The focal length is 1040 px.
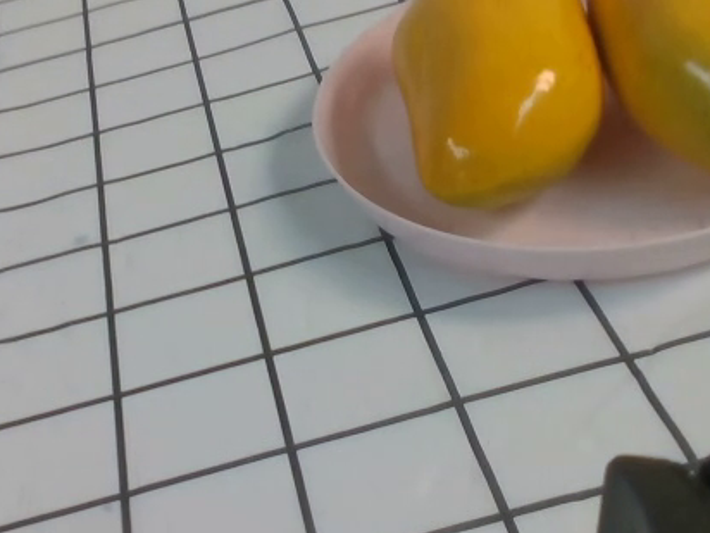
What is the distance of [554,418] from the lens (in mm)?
284

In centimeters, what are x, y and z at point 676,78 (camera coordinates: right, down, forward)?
(9.2, -5.4, 31.2)

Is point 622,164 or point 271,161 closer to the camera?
point 622,164

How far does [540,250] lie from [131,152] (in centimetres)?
19.0

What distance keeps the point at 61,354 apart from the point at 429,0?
0.559ft

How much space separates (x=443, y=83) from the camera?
327 millimetres

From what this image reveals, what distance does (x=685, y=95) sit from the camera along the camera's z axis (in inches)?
12.23

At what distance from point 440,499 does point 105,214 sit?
18.8 centimetres

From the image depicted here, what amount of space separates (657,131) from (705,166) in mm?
18

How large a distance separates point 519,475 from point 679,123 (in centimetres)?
11.8

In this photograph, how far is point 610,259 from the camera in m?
0.304

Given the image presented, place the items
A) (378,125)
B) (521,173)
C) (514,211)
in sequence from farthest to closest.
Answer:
(378,125), (514,211), (521,173)

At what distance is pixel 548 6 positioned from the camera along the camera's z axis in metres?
0.336

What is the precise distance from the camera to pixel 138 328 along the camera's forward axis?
339 mm

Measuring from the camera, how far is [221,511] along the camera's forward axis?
277 millimetres

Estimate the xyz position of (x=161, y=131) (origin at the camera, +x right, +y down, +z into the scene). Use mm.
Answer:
(-81, -56, 431)

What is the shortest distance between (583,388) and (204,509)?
0.109 m

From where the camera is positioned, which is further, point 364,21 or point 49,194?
point 364,21

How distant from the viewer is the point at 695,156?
12.62 inches

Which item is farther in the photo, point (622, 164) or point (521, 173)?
point (622, 164)

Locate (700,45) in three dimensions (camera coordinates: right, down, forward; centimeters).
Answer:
(9.7, -6.2, 30.8)

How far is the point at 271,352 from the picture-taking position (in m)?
0.321

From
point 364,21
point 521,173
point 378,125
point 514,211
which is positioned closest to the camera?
point 521,173
